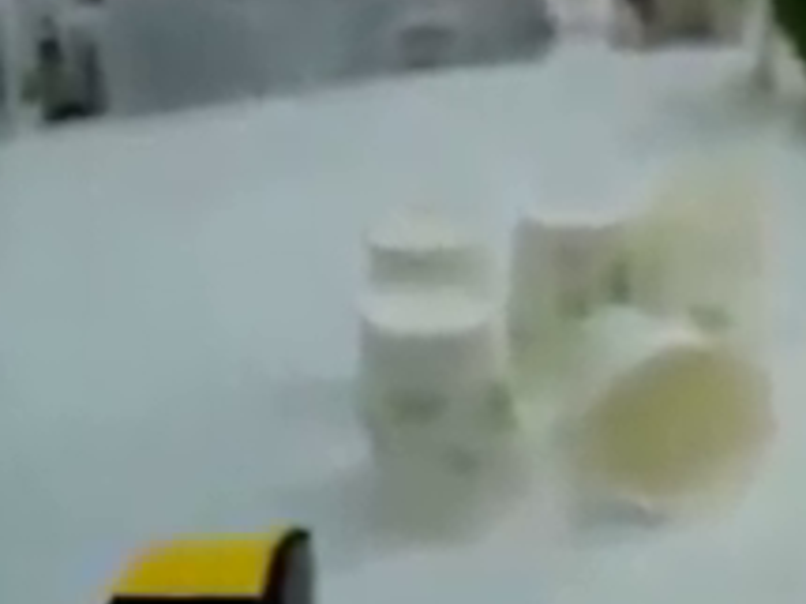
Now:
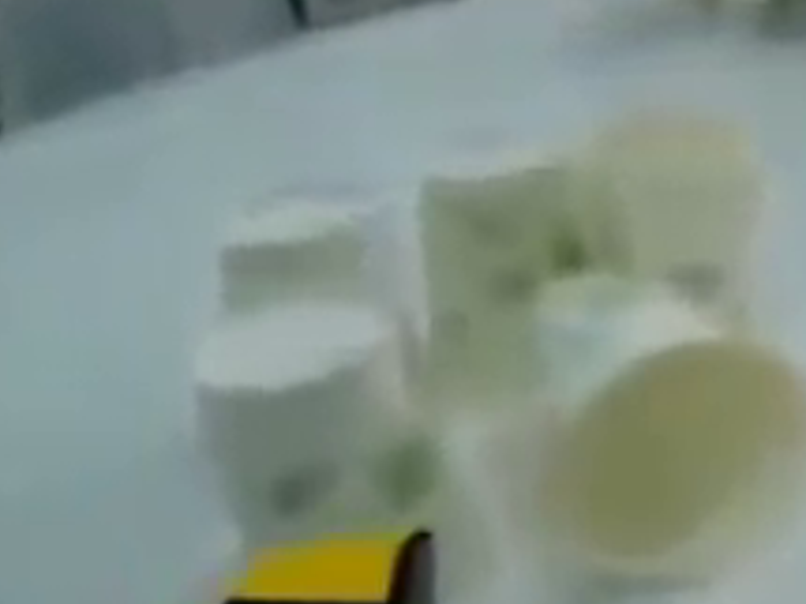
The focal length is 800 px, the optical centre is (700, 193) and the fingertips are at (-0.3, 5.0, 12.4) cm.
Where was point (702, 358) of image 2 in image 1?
[700, 359]
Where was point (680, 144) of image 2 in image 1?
[713, 219]
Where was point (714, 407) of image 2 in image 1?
[697, 398]
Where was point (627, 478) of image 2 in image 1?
[629, 440]
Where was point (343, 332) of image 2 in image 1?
[467, 310]
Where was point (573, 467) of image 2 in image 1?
[592, 426]
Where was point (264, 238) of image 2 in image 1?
[400, 244]
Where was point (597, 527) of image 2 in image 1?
[609, 470]
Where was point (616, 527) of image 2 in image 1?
[621, 472]
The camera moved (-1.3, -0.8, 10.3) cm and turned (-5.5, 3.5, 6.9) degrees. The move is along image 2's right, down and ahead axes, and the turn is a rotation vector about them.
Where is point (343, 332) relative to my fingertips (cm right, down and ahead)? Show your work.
In image 1: (467, 310)
Lens distortion: too large to triangulate
Estimated depth ~ 18.0 cm
Right of the camera ~ -8.8 cm
Down from the camera ~ 3.4 cm
Offset = (right, down, depth) - fingertips = (-8.8, 3.4, 18.0) - (-0.3, 5.0, 12.4) = (-8.5, -1.6, 5.6) cm
Between the fingers? no
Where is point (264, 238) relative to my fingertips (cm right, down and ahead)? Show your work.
In image 1: (400, 244)
Lens distortion: too large to triangulate
Estimated depth ~ 22.4 cm
Right of the camera ~ -13.7 cm
Down from the camera ~ 1.4 cm
Offset = (right, down, depth) - fingertips = (-13.7, 1.4, 22.4) - (-0.3, 5.0, 12.4) = (-13.4, -3.6, 10.0) cm
Between the fingers? no
